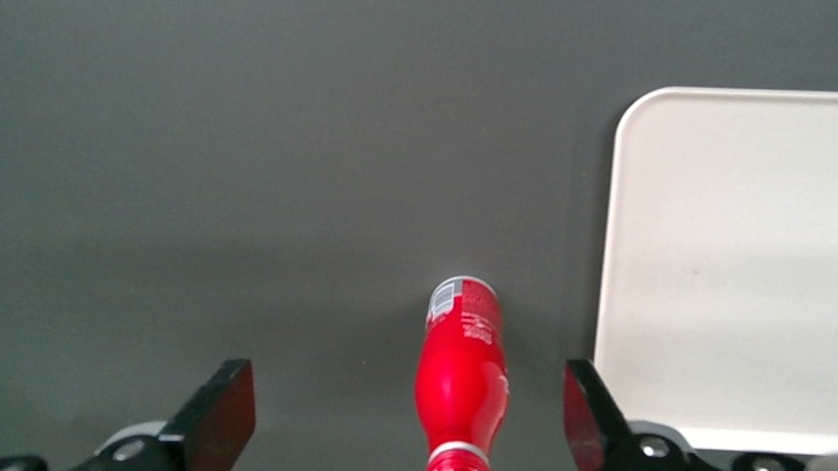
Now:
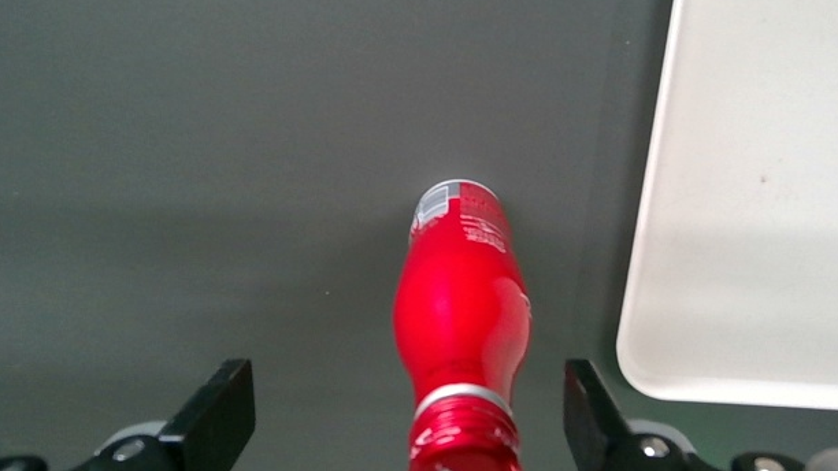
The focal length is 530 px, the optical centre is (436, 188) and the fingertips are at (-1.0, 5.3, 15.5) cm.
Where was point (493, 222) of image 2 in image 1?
[486, 316]
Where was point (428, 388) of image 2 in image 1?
[437, 443]
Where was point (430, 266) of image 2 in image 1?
[439, 355]
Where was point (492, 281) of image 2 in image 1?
[481, 365]
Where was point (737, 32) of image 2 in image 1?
[665, 165]
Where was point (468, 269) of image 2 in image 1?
[464, 358]
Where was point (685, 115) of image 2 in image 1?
[630, 225]
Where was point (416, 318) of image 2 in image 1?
[428, 395]
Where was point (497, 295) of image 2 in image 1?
[484, 376]
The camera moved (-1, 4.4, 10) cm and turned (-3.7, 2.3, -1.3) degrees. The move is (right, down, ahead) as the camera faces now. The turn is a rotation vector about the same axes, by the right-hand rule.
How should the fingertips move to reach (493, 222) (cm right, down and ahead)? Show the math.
Same point in image 1: (486, 316)
Lens distortion: small
Corrected for the turn = (486, 316) rotated by (3.7, -2.3, 1.3) degrees = (462, 281)
Disparity in y = 281 - 222 = 59 px
Pixels from centre = 281 - 188 = 93 px
Depth = (focal length * move down - pixels from centre * move ahead) / disparity = (530 * 4.4 - 93 * 10) / 59 = (2332 - 930) / 59 = 1402 / 59 = 23.8 cm
Right of the camera = (x - centre x) * depth / focal length = (493 - 436) * 23.8 / 530 = 2.6 cm
Down from the camera = (y - centre y) * depth / focal length = (222 - 188) * 23.8 / 530 = 1.5 cm
Offset = (right, down, depth) - fingertips = (2.6, 1.5, 23.8) - (-1.0, 5.3, 15.5) = (3.6, -3.8, 8.3) cm
Between the fingers? no
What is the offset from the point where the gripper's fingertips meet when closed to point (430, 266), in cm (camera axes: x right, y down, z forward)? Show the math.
Same point in image 1: (439, 355)
Lens distortion: small
Corrected for the turn = (439, 355) rotated by (3.7, -2.3, 1.3) degrees = (415, 318)
Disparity in y = 318 - 266 = 52 px
Pixels from centre = 318 - 188 = 130 px
Depth = (focal length * move down - pixels from centre * move ahead) / disparity = (530 * 4.4 - 130 * 10) / 52 = (2332 - 1300) / 52 = 1032 / 52 = 19.8 cm
Right of the camera = (x - centre x) * depth / focal length = (430 - 436) * 19.8 / 530 = -0.2 cm
Down from the camera = (y - centre y) * depth / focal length = (266 - 188) * 19.8 / 530 = 2.9 cm
Offset = (right, down, depth) - fingertips = (-0.2, 2.9, 19.8) - (-1.0, 5.3, 15.5) = (0.8, -2.4, 4.3) cm
Between the fingers? no
